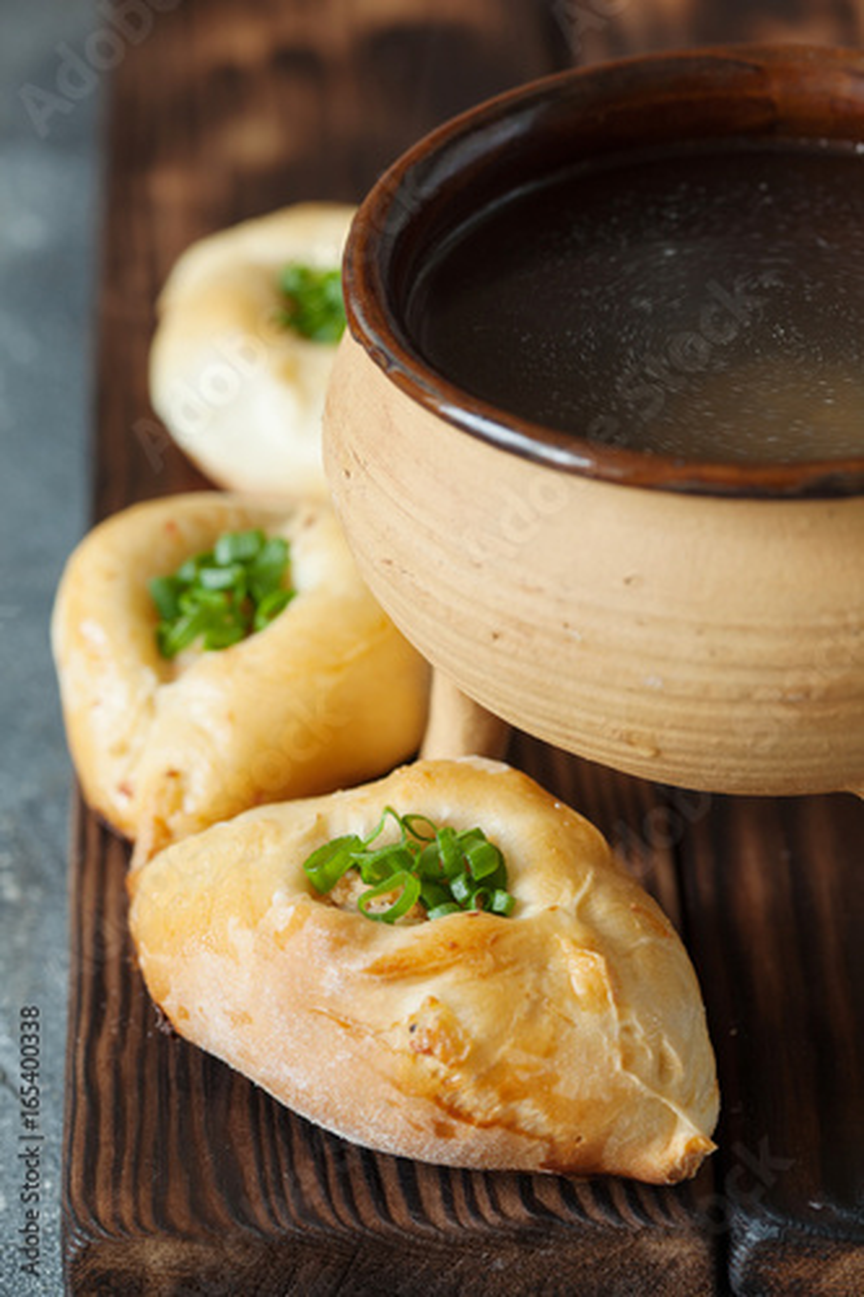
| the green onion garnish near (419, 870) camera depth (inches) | 16.4 |
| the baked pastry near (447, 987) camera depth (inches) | 15.7 |
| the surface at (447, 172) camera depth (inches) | 16.9 |
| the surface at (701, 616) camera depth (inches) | 14.9 |
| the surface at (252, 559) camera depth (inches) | 19.5 |
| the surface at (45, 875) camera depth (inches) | 21.3 |
